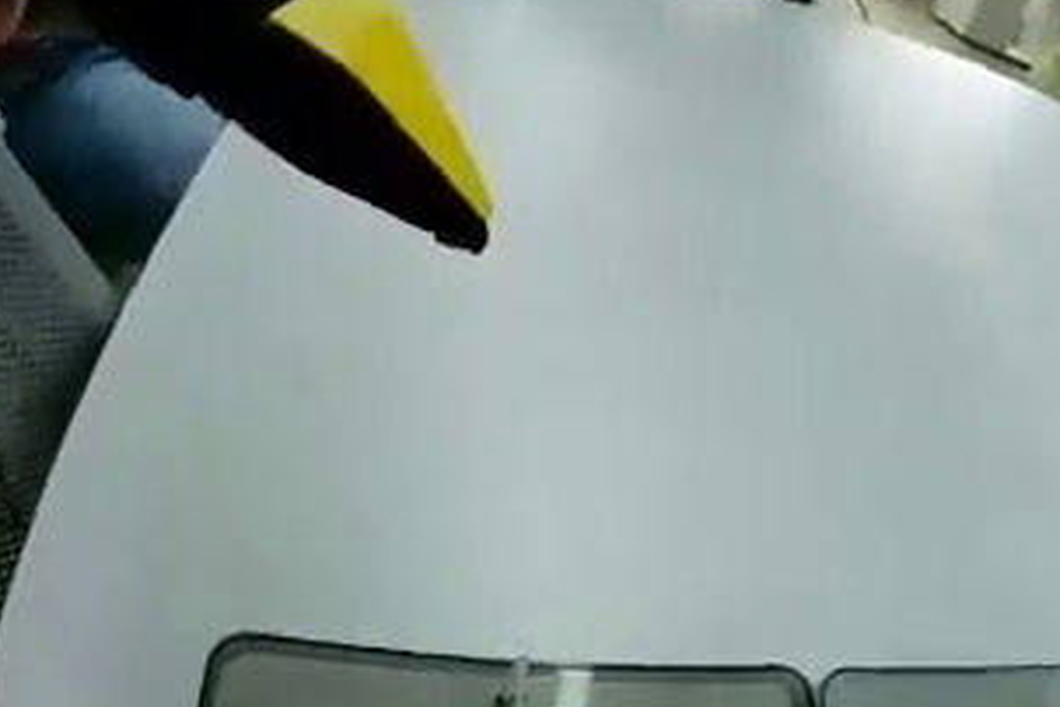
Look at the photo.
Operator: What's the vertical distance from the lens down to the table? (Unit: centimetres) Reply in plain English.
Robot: The camera is at 17.5 cm.
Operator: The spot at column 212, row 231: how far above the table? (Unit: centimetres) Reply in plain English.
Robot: It's 0.0 cm up.
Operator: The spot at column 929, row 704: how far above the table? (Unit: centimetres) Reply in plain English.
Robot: It's 3.1 cm up.
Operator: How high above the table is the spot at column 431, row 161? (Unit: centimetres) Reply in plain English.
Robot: It's 11.5 cm up.
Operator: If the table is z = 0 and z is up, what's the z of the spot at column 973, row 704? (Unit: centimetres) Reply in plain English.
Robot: Its height is 2.9 cm.
